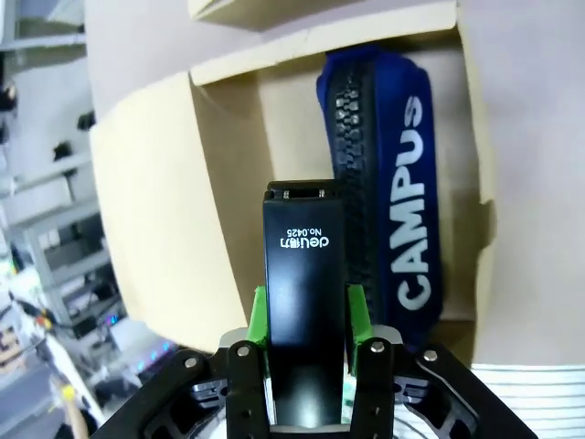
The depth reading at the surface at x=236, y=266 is 10.5 in.
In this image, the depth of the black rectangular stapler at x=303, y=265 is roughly 4.5 in.
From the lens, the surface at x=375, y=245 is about 7.4 in away.
